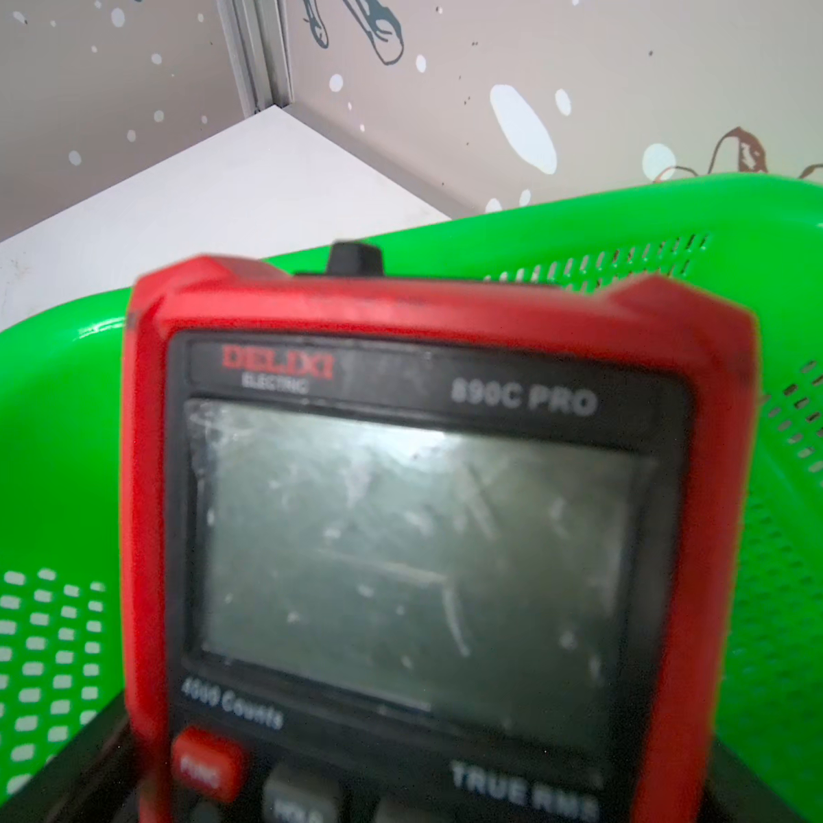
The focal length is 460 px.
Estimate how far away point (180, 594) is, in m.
0.066
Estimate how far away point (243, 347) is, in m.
0.062
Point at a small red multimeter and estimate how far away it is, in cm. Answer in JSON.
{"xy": [471, 684], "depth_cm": 5.9}
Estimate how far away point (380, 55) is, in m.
0.362
